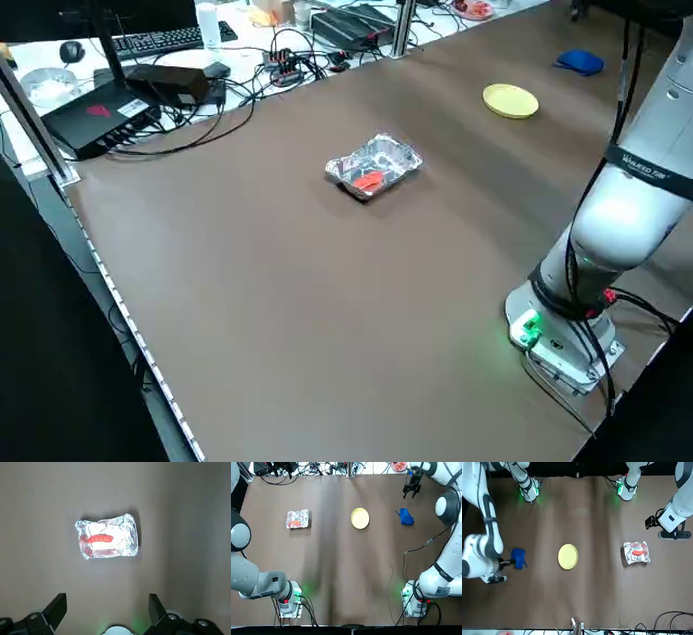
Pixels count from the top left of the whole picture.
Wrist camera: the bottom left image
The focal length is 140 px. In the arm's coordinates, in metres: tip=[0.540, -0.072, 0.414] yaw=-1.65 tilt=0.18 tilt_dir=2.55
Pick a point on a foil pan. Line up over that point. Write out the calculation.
Foil pan: pixel (131, 551)
Where the gripper would land: (124, 534)
Offset right in the image ≈ 0.029 m
Offset up in the image ≈ -0.060 m
Image right, in the arm's axes = (cos(yaw), sin(yaw)) = (cos(-1.65), sin(-1.65)) = (-0.079, -0.997)
Image up, in the arm's axes = (-sin(yaw), cos(yaw)) = (0.997, -0.079)
Move = offset right × image right + offset up × image up = 0.029 × (-0.079, -0.997) + (-0.060) × (0.997, -0.079) = (-0.062, -0.024) m
Goal = tip + move = (0.540, -0.072) + (-0.062, -0.024) = (0.478, -0.096) m
Length of the move = √((-0.062)² + (-0.024)²) = 0.066 m
Lined up before moving (within 0.02 m)? 0.066 ≥ 0.02, so no
